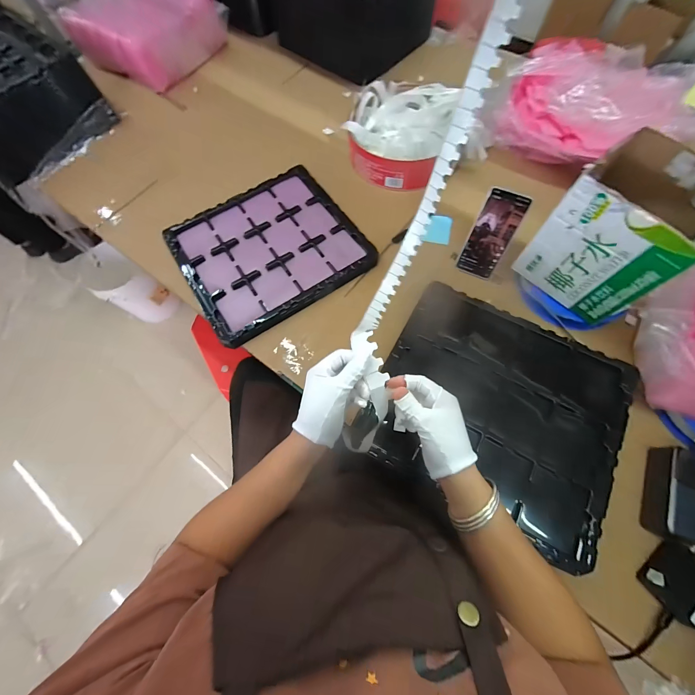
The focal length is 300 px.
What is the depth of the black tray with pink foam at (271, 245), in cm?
67.4
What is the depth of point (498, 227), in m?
0.588
